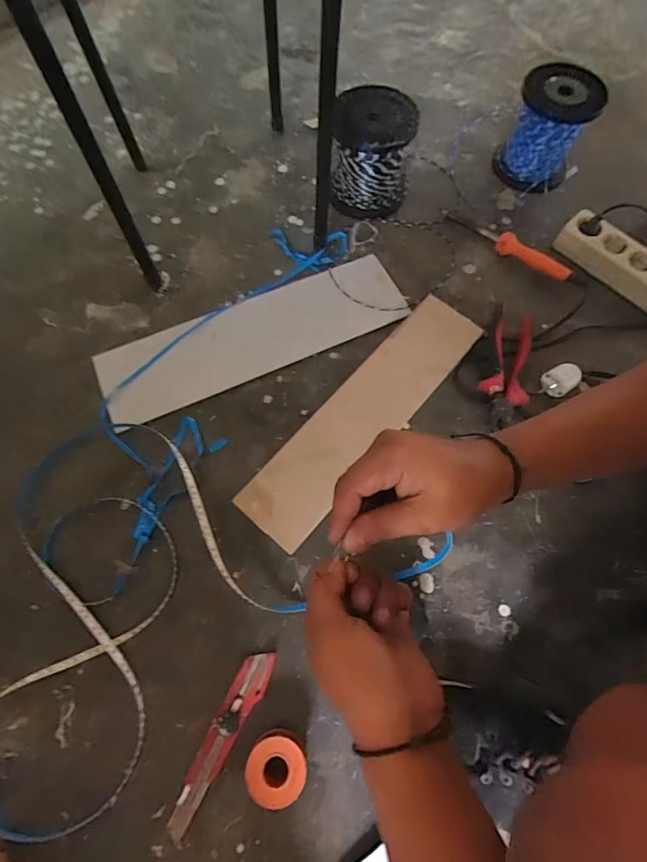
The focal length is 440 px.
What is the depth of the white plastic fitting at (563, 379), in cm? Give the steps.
Edge pixels: (539, 380), (582, 380)
True size parallel to the image plane ~ 5.6 cm
Size in pixels = 582 - 539 = 43 px
Depth = focal length * true size / size in pixels = 440 * 5.6 / 43 = 57.3 cm
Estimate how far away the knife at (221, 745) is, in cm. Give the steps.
Edge pixels: (270, 651), (173, 843)
True size parallel to the image plane ~ 21.6 cm
Size in pixels = sqrt((270 - 173)**2 + (843 - 651)**2) = 215 px
Depth = focal length * true size / size in pixels = 440 * 21.6 / 215 = 44.2 cm
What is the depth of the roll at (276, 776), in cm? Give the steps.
Edge pixels: (275, 730), (275, 811)
True size parallel to the image plane ~ 7.9 cm
Size in pixels = 811 - 730 = 81 px
Depth = focal length * true size / size in pixels = 440 * 7.9 / 81 = 42.9 cm
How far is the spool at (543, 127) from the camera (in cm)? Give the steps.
Edge pixels: (578, 65), (515, 189)
True size parallel to the image plane ~ 21.8 cm
Size in pixels = sqrt((578 - 515)**2 + (189 - 65)**2) = 139 px
Depth = focal length * true size / size in pixels = 440 * 21.8 / 139 = 69.0 cm
